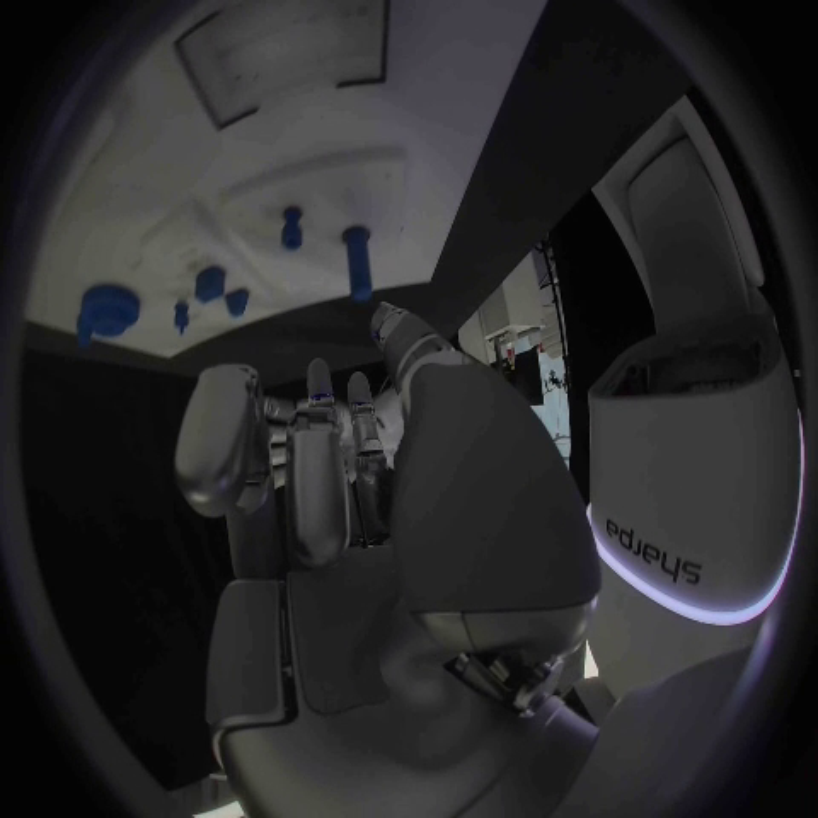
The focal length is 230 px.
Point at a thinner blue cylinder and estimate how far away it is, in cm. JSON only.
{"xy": [357, 239], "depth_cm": 14.4}
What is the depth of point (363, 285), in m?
0.145
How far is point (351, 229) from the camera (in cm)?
14.4
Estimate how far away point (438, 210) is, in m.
0.152
